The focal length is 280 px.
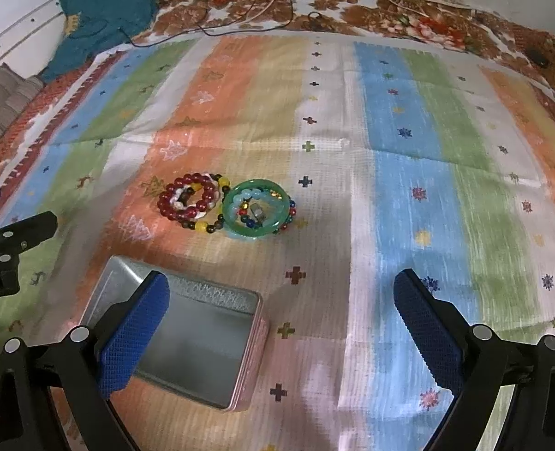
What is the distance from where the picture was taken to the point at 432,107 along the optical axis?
0.405 metres

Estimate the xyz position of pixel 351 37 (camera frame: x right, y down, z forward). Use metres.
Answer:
(0.178, -0.448, 0.558)

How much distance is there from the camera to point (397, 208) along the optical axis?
1.001 ft

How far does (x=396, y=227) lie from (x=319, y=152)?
5.41 inches

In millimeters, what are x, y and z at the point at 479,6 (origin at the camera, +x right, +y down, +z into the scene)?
(714, -748, 572)

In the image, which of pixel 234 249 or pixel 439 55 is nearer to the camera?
pixel 234 249

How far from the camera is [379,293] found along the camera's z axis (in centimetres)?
25.5

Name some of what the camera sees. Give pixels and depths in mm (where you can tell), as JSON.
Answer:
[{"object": "empty silver tin", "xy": [188, 344], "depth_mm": 239}, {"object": "green bangle", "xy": [257, 208]}, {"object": "red bead bracelet", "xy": [190, 196]}]

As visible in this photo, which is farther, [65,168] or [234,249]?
[65,168]

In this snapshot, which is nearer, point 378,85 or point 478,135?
point 478,135

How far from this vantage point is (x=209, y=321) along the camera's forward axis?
0.249 m

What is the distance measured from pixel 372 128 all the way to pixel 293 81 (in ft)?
0.570

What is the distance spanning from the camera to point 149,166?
363mm

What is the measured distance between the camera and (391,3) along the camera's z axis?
2.002 feet

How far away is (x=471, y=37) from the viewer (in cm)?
54.5

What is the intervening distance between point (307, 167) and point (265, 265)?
136mm

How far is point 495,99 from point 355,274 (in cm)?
51.9

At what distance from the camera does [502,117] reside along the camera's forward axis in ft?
1.299
